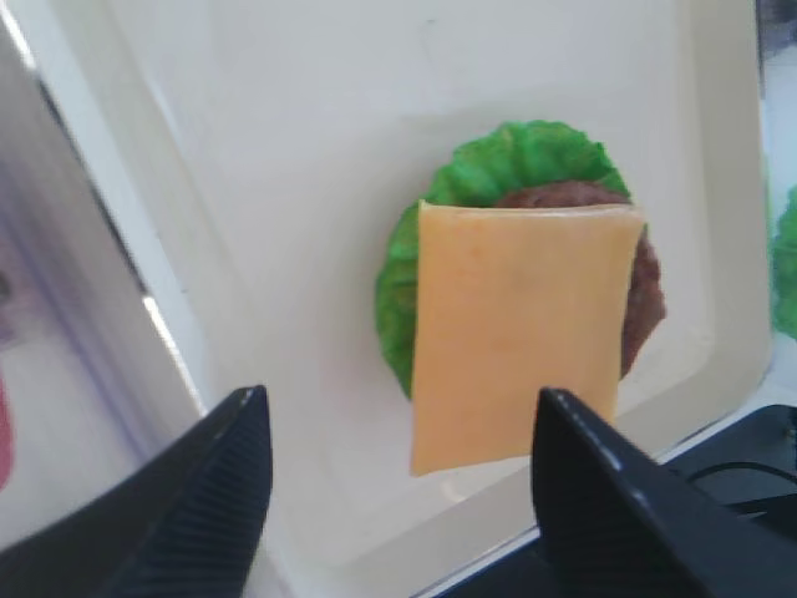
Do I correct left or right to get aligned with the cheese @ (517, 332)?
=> right
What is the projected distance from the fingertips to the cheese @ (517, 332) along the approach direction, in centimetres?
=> 7.2 centimetres
